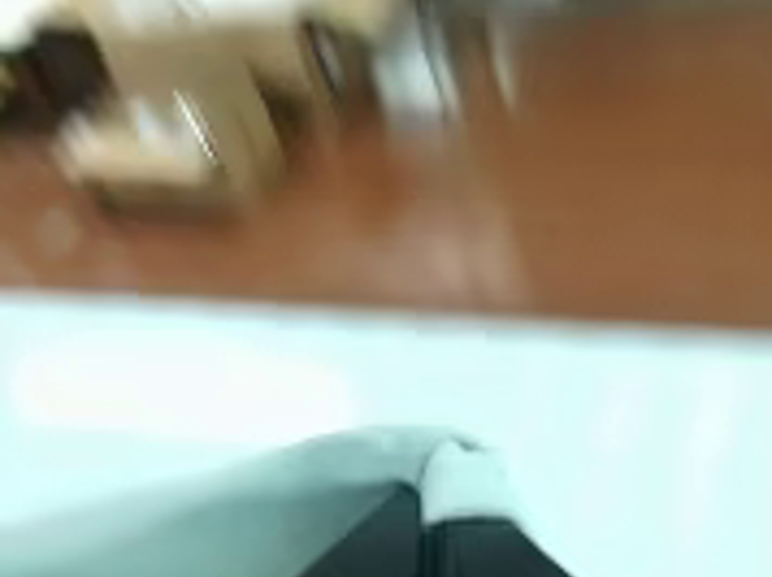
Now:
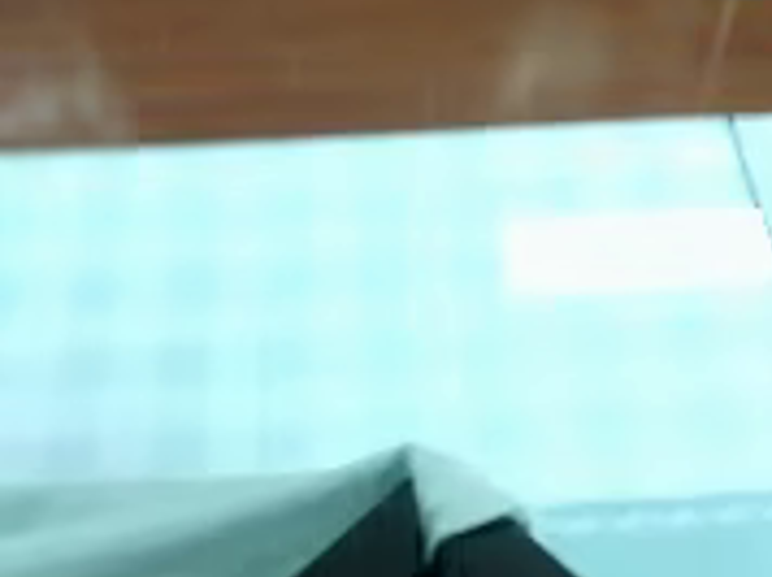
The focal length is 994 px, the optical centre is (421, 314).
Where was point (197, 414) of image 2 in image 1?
hidden
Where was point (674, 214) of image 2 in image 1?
out of view
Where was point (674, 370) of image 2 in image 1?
out of view
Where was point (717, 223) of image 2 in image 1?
out of view
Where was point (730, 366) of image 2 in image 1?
out of view
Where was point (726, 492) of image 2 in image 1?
out of view
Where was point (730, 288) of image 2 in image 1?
out of view
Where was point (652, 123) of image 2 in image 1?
out of view
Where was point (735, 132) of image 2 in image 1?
out of view
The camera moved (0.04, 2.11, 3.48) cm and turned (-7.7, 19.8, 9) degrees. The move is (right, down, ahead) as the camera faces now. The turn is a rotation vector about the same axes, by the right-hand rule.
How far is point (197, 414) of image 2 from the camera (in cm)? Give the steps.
Match in image 1: hidden, so can't triangulate
Depth ≈ 73.3 cm
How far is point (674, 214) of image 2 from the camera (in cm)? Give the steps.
Match in image 1: out of view, so can't triangulate
Depth ≈ 83.7 cm
